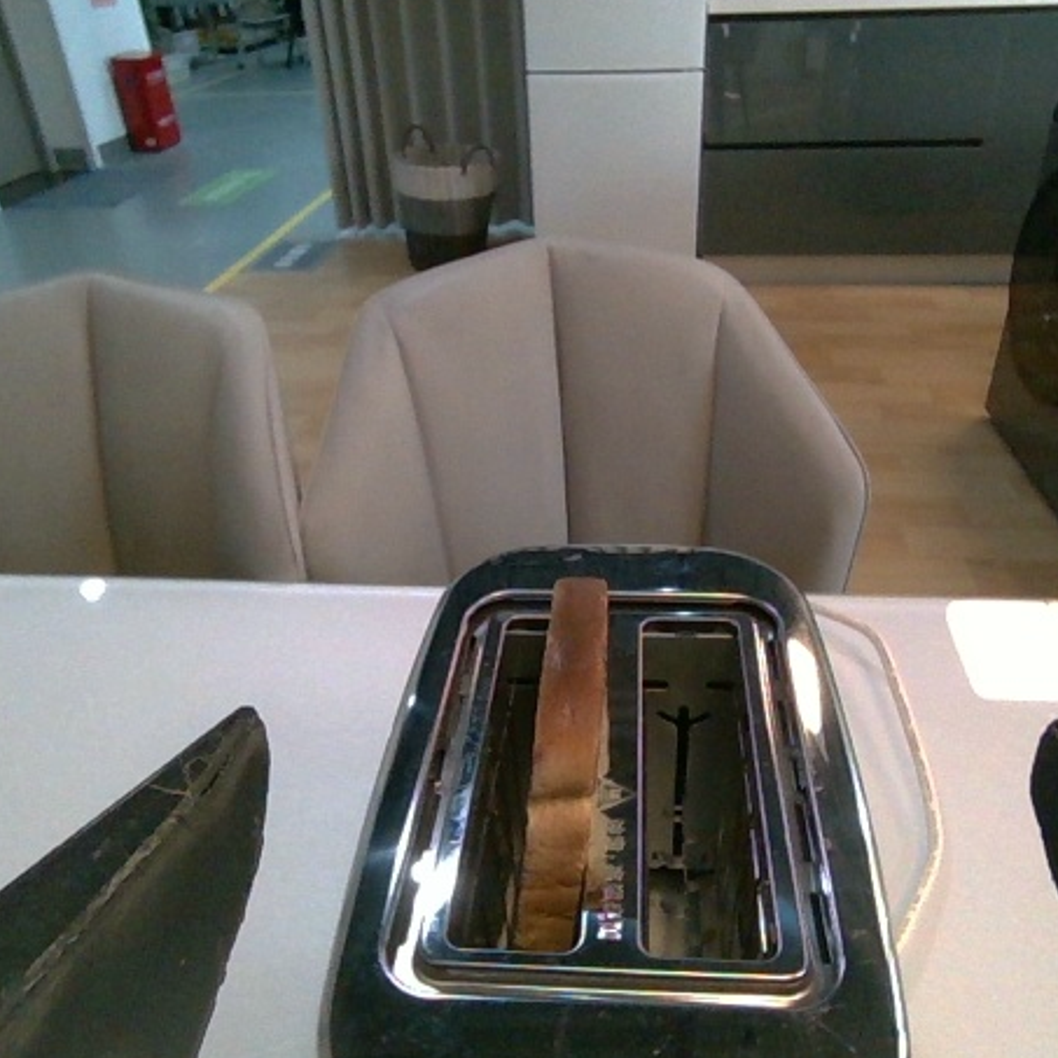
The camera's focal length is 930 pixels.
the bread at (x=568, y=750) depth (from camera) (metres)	0.267
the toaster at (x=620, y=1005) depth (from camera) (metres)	0.230
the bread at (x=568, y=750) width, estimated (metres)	0.019
